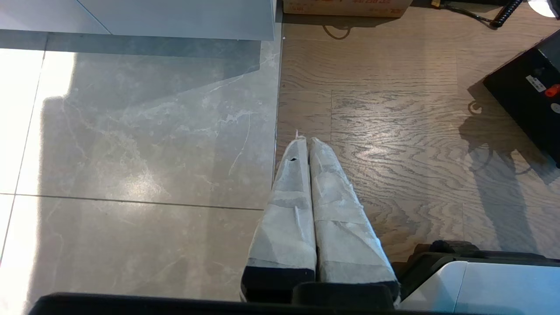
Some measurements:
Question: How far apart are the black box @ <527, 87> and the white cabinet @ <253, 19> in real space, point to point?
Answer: ~0.57 m

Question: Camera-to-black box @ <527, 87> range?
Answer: ~0.58 m

